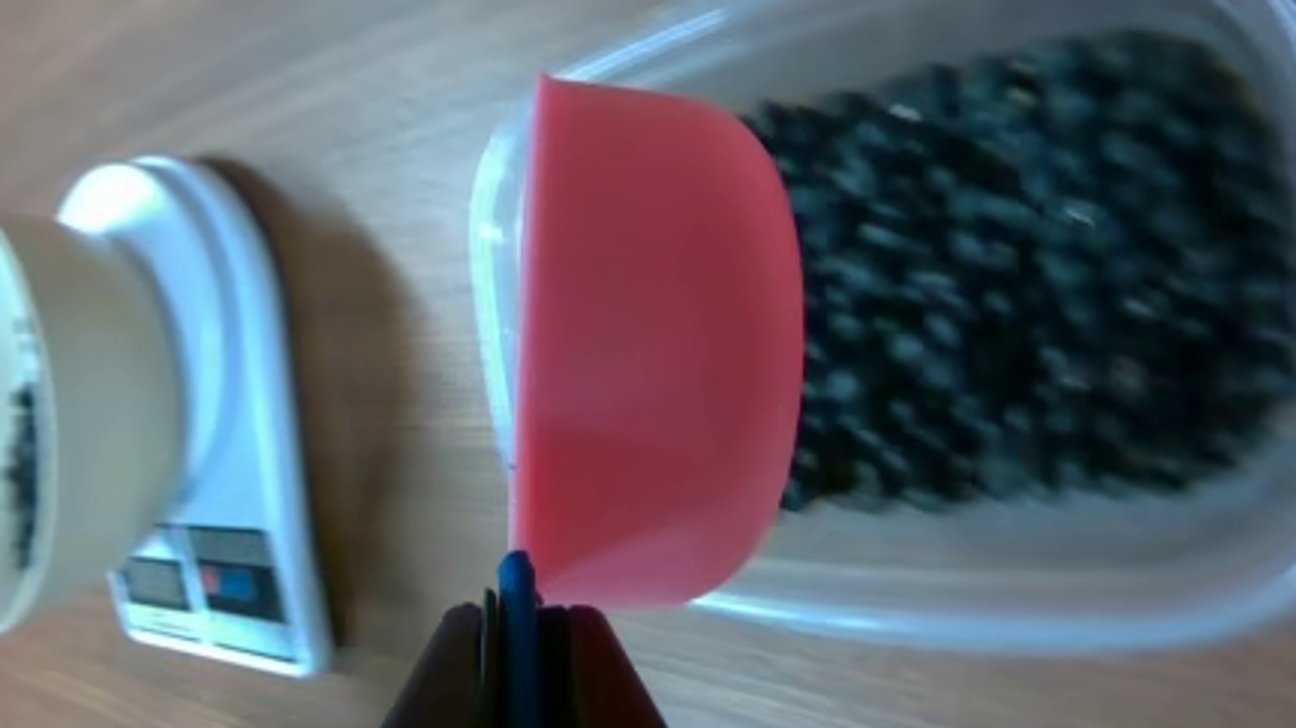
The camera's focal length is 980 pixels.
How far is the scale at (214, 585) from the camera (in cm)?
41.6
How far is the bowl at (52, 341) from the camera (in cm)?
34.6
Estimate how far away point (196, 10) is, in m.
0.431
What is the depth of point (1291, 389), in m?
0.165
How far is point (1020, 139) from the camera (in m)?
0.190
